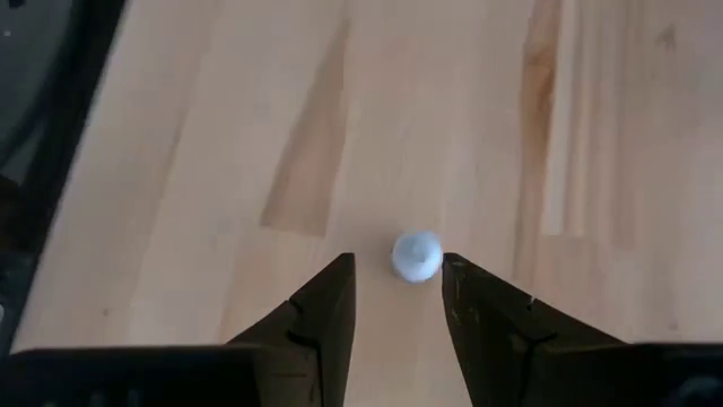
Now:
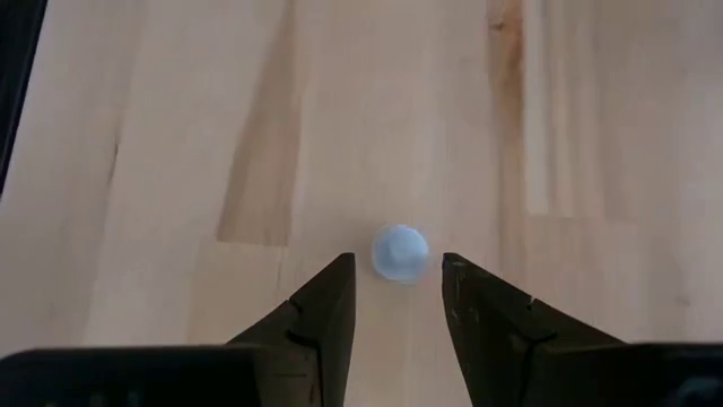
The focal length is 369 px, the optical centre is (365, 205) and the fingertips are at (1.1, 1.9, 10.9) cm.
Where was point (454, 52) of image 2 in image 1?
[490, 80]
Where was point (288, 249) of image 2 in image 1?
[324, 240]
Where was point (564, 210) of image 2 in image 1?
[577, 234]
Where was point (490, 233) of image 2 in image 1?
[507, 247]
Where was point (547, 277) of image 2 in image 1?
[555, 293]
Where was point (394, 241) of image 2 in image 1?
[416, 243]
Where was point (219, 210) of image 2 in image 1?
[265, 201]
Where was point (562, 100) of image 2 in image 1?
[584, 135]
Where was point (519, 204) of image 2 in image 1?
[536, 224]
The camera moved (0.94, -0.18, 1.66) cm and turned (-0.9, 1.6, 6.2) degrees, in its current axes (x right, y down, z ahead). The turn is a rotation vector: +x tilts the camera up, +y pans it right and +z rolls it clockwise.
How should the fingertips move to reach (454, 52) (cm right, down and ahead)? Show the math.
In image 1: (490, 80)
Lens distortion: small
With the camera's turn undone = (490, 80) rotated by (0.9, -1.6, -6.2) degrees = (465, 62)
Parallax in x = 465 − 454 = 11 px
Pixels from centre = 465 − 365 = 100 px
Depth = (focal length × move right − pixels from centre × move ahead) / parallax = (369 × 0.94 − 100 × 1.66) / 11 = (346.86 − 166) / 11 = 180.86 / 11 = 16.4 cm
Right of the camera = (x − centre x) × depth / focal length = (454 − 365) × 16.4 / 369 = 4.0 cm
Down from the camera = (y − centre y) × depth / focal length = (52 − 205) × 16.4 / 369 = -6.8 cm
From the fingertips = (right, down, depth) − fingertips = (4.0, -6.8, 16.4) − (1.1, 1.9, 10.9) = (2.9, -8.7, 5.5) cm
Between the fingers? no
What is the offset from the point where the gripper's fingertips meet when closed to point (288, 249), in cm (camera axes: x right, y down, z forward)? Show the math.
In image 1: (324, 240)
Lens distortion: small
With the camera's turn undone = (324, 240) rotated by (0.9, -1.6, -6.2) degrees = (317, 239)
Parallax in x = 317 − 288 = 29 px
Pixels from centre = 317 − 365 = -48 px
Depth = (focal length × move right − pixels from centre × move ahead) / parallax = (369 × 0.94 − (-48) × 1.66) / 29 = (346.86 − (-79.68)) / 29 = 426.54 / 29 = 14.7 cm
Right of the camera = (x − centre x) × depth / focal length = (288 − 365) × 14.7 / 369 = -3.1 cm
Down from the camera = (y − centre y) × depth / focal length = (249 − 205) × 14.7 / 369 = 1.8 cm
From the fingertips = (right, down, depth) − fingertips = (-3.1, 1.8, 14.7) − (1.1, 1.9, 10.9) = (-4.2, -0.1, 3.8) cm
Between the fingers? no
